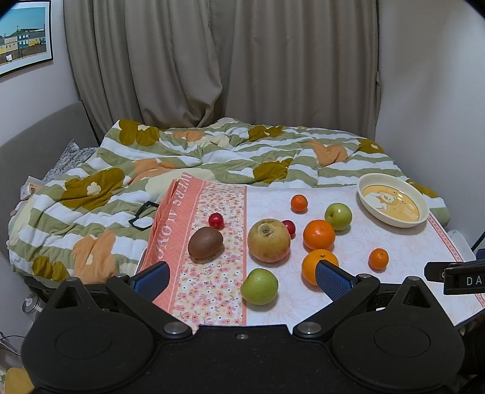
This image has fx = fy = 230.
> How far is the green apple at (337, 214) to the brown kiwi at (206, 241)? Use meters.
roughly 0.24 meters
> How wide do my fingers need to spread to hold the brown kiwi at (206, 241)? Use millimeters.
roughly 62 millimeters
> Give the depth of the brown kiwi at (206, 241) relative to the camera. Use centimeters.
roughly 37 centimeters
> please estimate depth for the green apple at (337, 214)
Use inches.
roughly 16 inches
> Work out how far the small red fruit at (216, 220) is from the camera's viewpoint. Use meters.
roughly 0.43 meters
